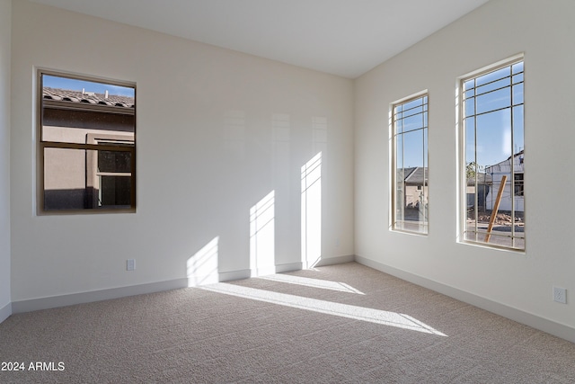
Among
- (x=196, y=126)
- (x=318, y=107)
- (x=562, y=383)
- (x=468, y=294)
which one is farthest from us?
(x=318, y=107)

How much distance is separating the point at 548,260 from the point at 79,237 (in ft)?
15.0

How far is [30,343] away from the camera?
2.27m

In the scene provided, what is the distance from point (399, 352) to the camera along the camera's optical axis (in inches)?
85.4

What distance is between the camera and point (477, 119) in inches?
124

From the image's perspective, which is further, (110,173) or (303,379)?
(110,173)

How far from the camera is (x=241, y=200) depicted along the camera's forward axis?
13.0 ft

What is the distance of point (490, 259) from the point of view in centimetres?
289

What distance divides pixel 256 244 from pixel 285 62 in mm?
2735

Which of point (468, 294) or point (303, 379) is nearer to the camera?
point (303, 379)

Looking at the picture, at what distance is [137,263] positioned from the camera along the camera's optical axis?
11.0ft

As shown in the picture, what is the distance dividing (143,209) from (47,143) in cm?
116

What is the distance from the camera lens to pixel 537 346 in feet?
7.37

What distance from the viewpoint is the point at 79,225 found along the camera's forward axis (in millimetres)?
3086

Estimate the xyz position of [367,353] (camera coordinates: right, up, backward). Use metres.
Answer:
(0.60, -1.23, -2.16)

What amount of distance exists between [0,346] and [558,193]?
469 cm

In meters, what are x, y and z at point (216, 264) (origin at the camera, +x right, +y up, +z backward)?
(-0.94, -0.97, -3.81)

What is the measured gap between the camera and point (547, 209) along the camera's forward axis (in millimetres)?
2473

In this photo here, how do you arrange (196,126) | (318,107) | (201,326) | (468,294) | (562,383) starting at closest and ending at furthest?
(562,383) < (201,326) < (468,294) < (196,126) < (318,107)

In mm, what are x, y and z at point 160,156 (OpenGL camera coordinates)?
(-1546, 437, -3461)

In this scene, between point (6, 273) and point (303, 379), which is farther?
point (6, 273)

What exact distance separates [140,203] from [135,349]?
5.51ft

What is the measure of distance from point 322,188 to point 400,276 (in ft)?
5.68
